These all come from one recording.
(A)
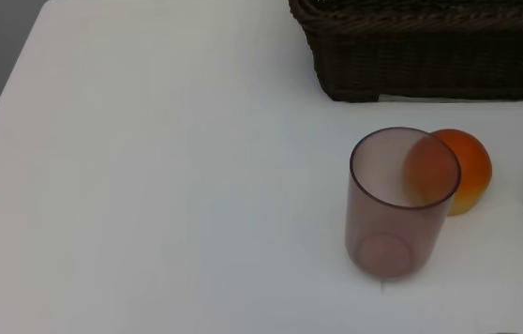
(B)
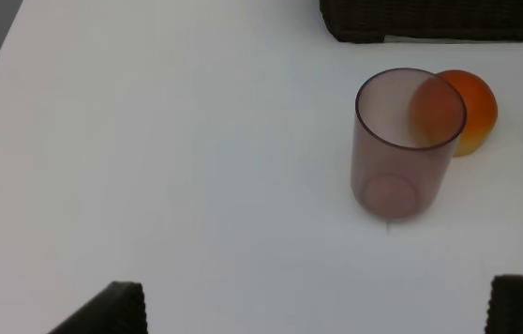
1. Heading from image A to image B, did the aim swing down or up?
down
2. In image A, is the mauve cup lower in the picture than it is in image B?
yes
